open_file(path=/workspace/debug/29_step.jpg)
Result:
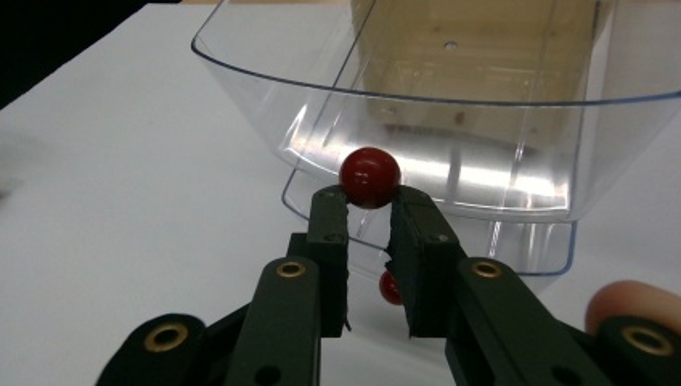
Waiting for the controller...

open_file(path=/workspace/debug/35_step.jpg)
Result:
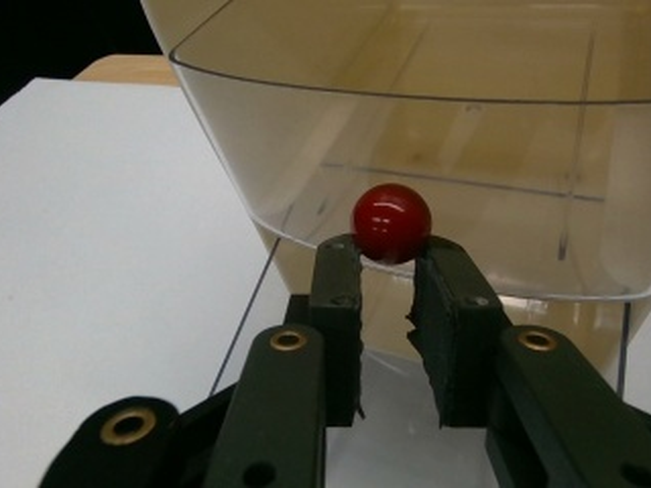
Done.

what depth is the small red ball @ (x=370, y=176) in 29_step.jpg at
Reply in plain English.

Close to 98 millimetres.

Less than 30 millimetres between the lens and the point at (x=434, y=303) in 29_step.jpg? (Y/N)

N

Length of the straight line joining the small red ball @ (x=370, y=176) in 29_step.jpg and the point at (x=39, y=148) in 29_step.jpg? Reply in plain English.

Around 409 millimetres, point to point.

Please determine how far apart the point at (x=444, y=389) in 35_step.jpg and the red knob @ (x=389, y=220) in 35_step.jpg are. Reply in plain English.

Approximately 36 millimetres.

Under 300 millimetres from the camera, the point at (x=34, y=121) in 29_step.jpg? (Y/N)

N

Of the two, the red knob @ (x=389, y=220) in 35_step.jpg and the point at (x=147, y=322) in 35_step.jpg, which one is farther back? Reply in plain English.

Farther: the point at (x=147, y=322) in 35_step.jpg

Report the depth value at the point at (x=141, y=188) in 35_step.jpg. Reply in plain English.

Somewhere near 357 millimetres.

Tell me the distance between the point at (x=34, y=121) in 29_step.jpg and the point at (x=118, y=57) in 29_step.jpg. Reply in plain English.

Straight line: 130 millimetres.

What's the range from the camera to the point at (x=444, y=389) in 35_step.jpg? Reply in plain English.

The point at (x=444, y=389) in 35_step.jpg sits about 78 millimetres away.

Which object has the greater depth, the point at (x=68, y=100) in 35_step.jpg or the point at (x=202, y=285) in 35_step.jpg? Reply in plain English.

The farther one is the point at (x=68, y=100) in 35_step.jpg.

